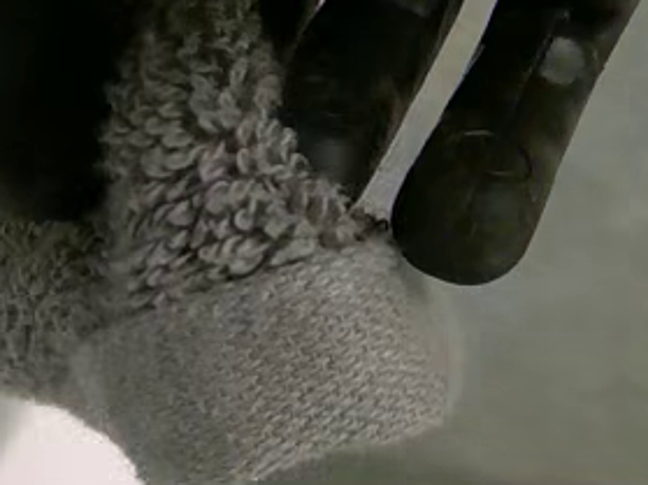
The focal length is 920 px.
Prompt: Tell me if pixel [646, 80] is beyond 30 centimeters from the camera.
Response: yes

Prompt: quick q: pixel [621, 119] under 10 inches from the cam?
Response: no

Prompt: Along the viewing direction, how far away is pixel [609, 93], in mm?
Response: 681 millimeters

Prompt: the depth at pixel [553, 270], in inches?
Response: 30.7 inches

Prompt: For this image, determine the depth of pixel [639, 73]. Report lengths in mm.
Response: 670 millimeters

